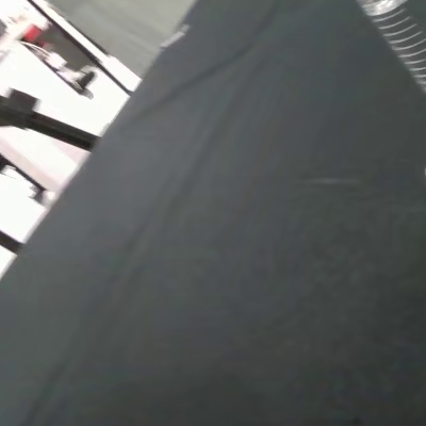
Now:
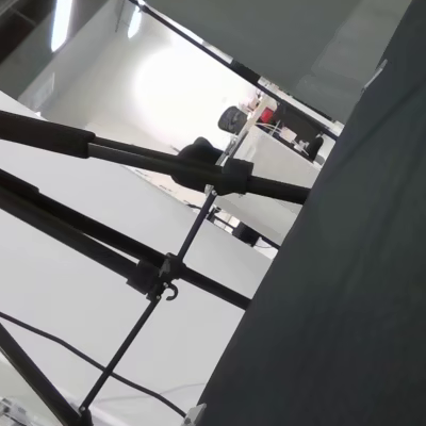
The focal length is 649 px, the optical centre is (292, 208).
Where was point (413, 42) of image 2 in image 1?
[217, 16]
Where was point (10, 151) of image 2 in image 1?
out of view
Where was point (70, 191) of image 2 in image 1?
out of view
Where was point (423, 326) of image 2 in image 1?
[216, 280]
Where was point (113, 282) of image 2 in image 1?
out of view
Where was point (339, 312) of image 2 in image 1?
[133, 261]
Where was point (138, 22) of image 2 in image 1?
out of view
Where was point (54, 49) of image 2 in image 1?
out of view
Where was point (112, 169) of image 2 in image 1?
out of view
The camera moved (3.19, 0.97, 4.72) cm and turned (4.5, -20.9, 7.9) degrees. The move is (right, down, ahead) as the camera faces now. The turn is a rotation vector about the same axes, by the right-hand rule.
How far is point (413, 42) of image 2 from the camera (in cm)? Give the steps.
Same point in image 1: (217, 16)
Lens distortion: small
With the camera's turn undone = (217, 16) rotated by (-4.5, 20.9, -7.9) degrees = (433, 63)
Shift in y = 63 - 42 = 21 px
Pixels from centre = 63 - 208 = -145 px
Depth = (focal length * move down - pixels from centre * move ahead) / shift = (649 * 0.97 - (-145) * 4.72) / 21 = (629.53 - (-684.4)) / 21 = 1313.93 / 21 = 62.6 cm
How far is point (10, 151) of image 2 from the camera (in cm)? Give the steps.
Same point in image 1: out of view, so can't triangulate
Estimated depth ~ 213.9 cm
